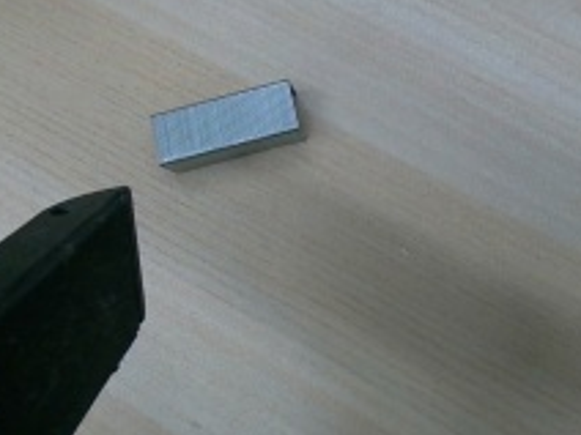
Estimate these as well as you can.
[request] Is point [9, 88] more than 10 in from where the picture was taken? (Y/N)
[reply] N
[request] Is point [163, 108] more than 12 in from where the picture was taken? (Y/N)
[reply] N
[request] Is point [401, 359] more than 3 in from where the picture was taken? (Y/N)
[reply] Y
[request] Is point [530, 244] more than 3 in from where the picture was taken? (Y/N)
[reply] Y
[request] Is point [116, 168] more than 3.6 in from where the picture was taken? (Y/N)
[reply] Y
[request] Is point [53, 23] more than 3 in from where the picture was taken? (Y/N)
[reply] Y
